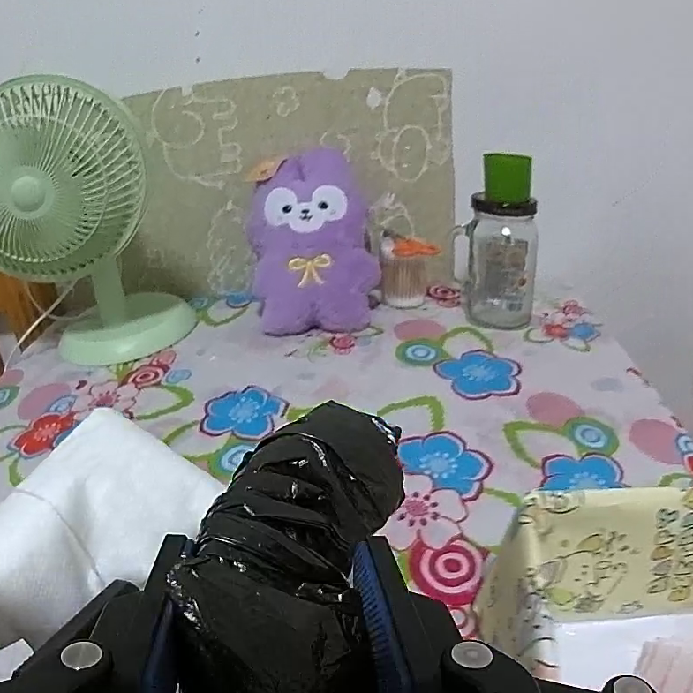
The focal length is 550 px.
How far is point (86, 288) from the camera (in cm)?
73.5
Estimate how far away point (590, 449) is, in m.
0.372
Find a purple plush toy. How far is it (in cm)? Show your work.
Position in the image: (314, 273)
Edge pixels: (254, 249), (365, 236)
Size in the image = √((365 − 254)² + (249 − 236)²) = 112 px
Actual size ≈ 12.3 cm
Distance = focal length × actual size ÷ size in the image = 550 × 12.3 ÷ 112 = 60.4 cm
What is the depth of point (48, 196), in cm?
43.9
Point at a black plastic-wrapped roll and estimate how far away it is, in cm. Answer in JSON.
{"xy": [275, 651], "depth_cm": 9.1}
